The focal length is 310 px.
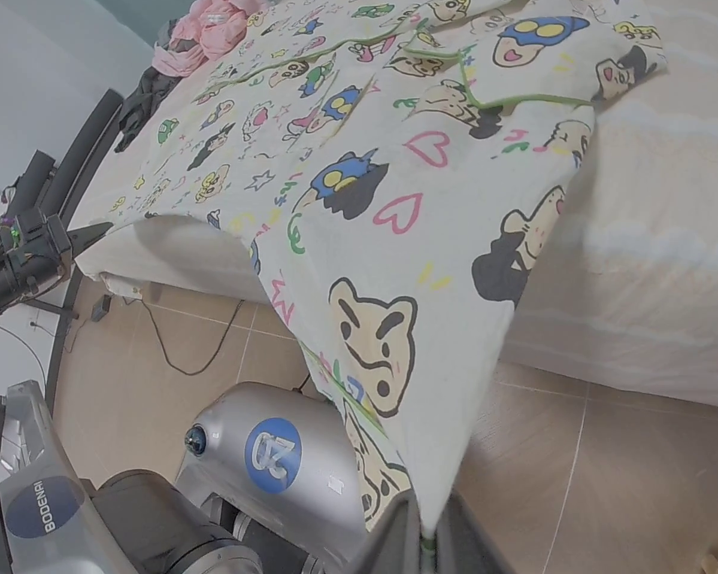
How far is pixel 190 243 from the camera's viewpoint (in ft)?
1.151

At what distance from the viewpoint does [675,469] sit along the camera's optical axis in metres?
0.274

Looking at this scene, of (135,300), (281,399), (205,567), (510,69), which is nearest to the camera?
(510,69)

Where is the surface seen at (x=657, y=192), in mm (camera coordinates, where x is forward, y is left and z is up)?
(108, -143, 54)

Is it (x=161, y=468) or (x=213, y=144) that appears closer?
(x=213, y=144)

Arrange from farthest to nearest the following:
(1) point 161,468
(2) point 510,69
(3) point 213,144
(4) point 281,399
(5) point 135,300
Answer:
(5) point 135,300 > (1) point 161,468 > (4) point 281,399 > (3) point 213,144 > (2) point 510,69

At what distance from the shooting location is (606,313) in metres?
0.153

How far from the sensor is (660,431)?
12.23 inches

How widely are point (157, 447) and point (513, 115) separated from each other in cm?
127.5

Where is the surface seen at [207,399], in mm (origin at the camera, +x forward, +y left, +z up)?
(843, 453, -312)

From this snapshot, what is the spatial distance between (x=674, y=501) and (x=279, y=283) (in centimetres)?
63.1

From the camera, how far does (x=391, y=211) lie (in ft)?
0.418

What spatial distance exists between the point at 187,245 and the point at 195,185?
0.346 ft

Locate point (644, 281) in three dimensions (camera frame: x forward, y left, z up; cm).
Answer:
(11.9, -14.5, 0.8)

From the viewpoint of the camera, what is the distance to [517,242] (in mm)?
96

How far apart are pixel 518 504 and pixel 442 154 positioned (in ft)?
1.763

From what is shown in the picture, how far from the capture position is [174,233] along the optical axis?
351mm

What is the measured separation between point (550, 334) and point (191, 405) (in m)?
0.999

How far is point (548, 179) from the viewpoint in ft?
0.333

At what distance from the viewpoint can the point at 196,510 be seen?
10.38 inches

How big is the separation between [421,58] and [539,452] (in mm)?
544

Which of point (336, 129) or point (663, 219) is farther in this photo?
point (336, 129)

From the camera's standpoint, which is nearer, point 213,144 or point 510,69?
point 510,69
